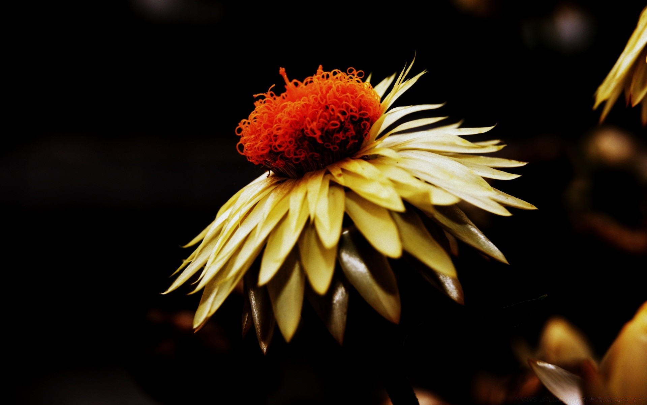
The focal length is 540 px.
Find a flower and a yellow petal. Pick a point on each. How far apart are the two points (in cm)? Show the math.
Flower: pixel (333, 183), depth ≈ 7.1 cm
Yellow petal: pixel (452, 179), depth ≈ 6.6 cm
Gap in the image plane ≈ 1.4 cm
Depth gap = 7.1 − 6.6 = 0.5 cm
Straight-line distance = √(gap in the image plane² + depth gap²) = √(1.4² + 0.5²) = 1.5 cm
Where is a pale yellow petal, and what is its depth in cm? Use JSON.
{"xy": [287, 295], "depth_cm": 6.3}
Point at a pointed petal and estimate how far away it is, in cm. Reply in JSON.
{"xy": [369, 275], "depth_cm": 6.2}
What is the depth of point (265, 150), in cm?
7.8
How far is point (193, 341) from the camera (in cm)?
8.5
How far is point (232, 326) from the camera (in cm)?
9.7
